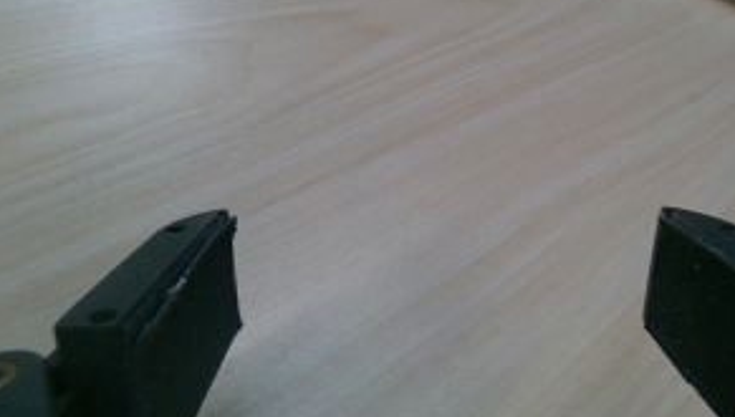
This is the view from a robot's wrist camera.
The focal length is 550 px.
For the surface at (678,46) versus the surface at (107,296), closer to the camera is the surface at (107,296).
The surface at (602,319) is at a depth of 16.2cm.
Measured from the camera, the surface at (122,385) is 6.6cm away.
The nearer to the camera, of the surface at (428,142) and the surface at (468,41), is the surface at (428,142).
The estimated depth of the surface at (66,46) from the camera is 17.7cm.
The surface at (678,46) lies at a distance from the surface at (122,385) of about 29.7cm.
